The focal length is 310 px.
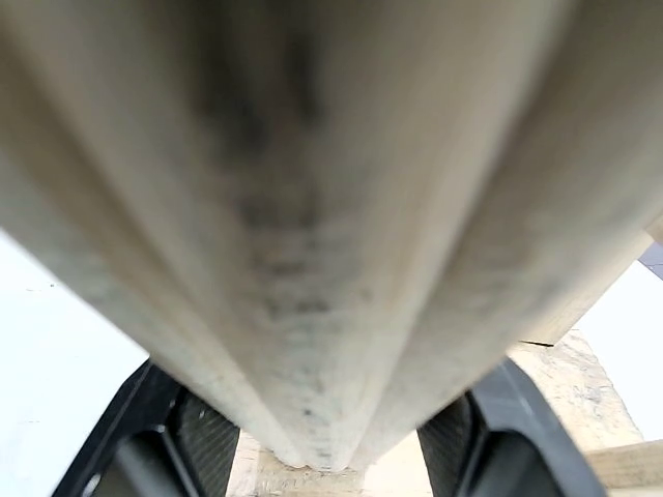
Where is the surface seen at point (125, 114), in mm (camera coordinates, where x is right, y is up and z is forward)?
(-22, 17, 34)

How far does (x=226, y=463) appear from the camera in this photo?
0.239ft

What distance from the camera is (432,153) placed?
0.035 metres

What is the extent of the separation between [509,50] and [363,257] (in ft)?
0.086

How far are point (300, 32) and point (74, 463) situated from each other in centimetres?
7.3

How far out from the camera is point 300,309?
0.157 ft

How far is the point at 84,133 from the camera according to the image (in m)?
0.035

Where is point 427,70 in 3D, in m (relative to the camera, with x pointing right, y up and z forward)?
(0.010, 0.020, 0.031)

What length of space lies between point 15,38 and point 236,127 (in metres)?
0.024

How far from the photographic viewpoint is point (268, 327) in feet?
0.167

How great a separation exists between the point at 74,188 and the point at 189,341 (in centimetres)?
2.8

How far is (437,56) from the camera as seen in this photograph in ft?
0.101

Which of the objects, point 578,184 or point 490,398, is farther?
point 490,398

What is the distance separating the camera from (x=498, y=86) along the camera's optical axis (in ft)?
0.105

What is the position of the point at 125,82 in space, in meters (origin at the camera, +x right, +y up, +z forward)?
(-0.021, 0.019, 0.032)

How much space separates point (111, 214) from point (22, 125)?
0.041 ft

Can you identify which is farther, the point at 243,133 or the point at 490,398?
the point at 490,398

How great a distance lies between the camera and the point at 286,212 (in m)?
0.039

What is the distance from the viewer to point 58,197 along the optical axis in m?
0.038
